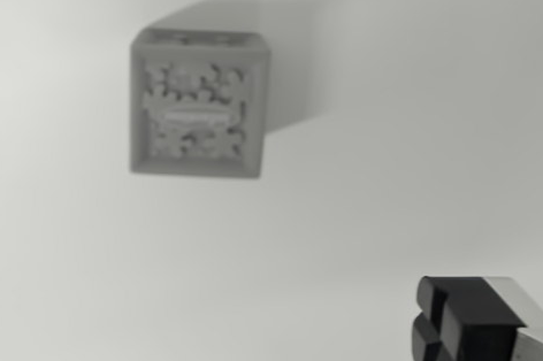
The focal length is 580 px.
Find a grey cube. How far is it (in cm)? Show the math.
Location: (198, 81)
Edge pixels: (131, 100), (265, 106)
Apparent size = sqrt((265 - 131)^2 + (106 - 100)^2) = 134 px
Real size ≈ 5.3 cm
Distance from the camera = focal length * real size / apparent size = 580 * 5.3 / 134 = 22.9 cm
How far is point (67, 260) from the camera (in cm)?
30.9
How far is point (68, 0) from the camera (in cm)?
27.0
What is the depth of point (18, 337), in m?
0.323
